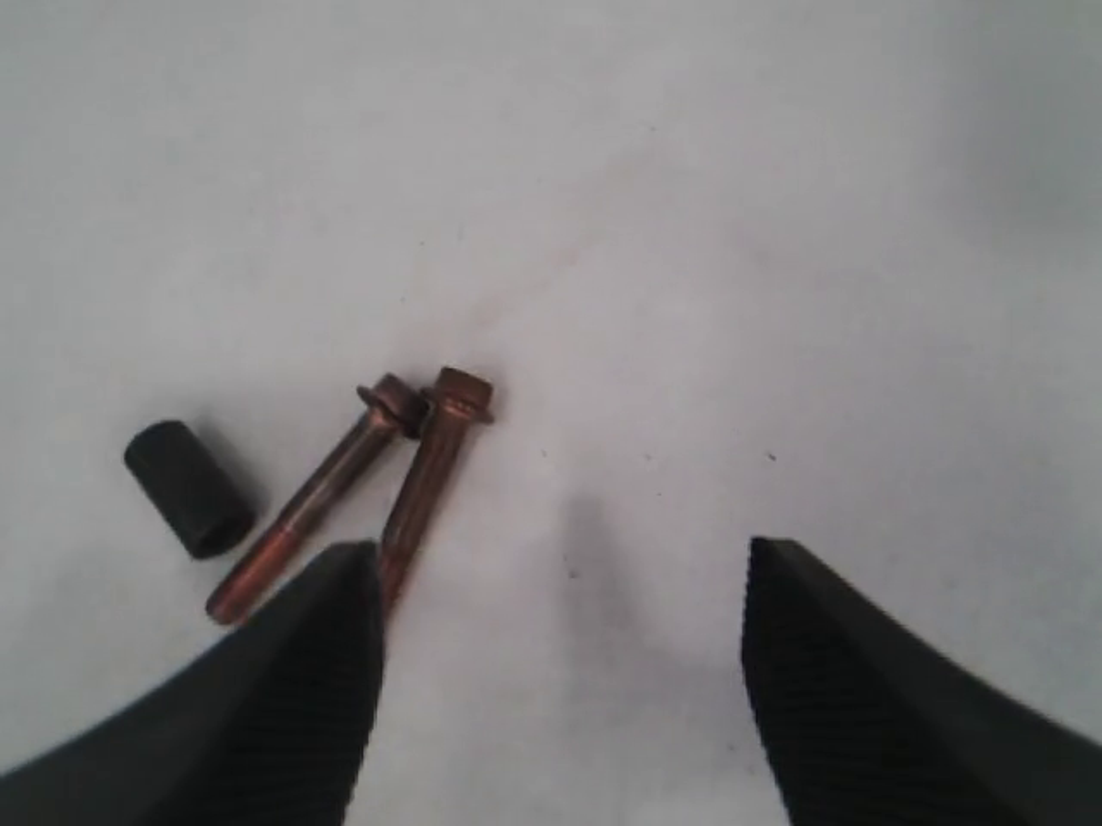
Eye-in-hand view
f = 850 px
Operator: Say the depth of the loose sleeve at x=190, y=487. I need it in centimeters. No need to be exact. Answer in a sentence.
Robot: The loose sleeve at x=190, y=487 has a depth from the camera of 20 cm.
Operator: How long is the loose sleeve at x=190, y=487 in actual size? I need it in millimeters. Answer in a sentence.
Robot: The longest side of the loose sleeve at x=190, y=487 is approximately 36 mm.
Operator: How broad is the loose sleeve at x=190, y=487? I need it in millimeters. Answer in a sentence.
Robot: A gripper closing on the loose sleeve at x=190, y=487 needs an opening of about 17 mm.
